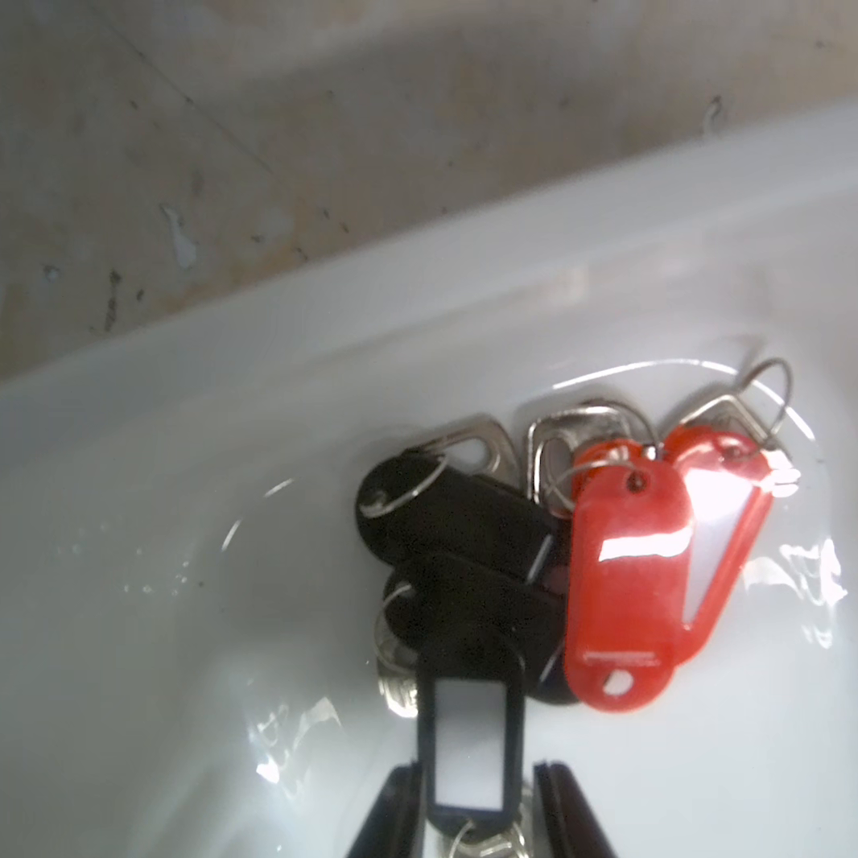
Current distance from fingertips to the black-tagged key seen at 472,669?
It's 2.0 cm.
